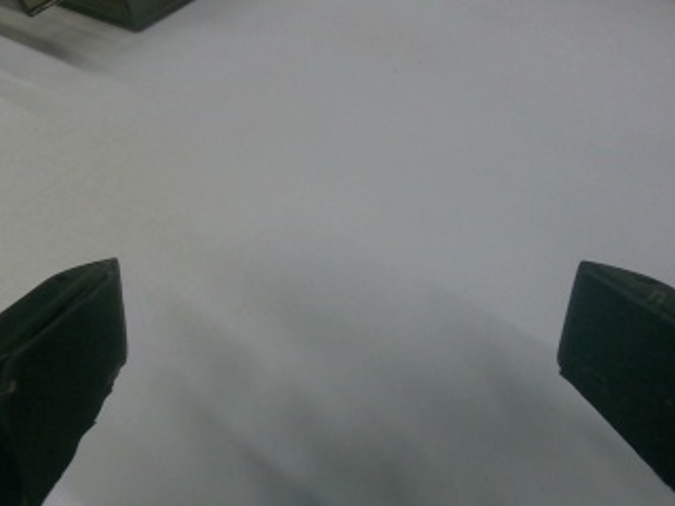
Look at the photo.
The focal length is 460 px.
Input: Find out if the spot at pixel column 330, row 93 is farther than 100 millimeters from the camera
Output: yes
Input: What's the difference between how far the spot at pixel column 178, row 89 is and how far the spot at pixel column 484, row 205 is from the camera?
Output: The spot at pixel column 178, row 89 is 46 millimeters farther back.
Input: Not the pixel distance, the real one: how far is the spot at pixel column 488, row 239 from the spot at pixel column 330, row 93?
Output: approx 114 millimeters
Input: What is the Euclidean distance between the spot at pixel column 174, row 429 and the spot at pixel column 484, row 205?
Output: 141 millimeters
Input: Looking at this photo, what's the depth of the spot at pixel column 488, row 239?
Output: Maybe 179 millimeters.
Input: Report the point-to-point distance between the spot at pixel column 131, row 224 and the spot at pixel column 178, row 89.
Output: 96 millimeters
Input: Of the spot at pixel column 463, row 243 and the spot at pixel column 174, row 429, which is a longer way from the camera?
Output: The spot at pixel column 463, row 243 is the farther one.
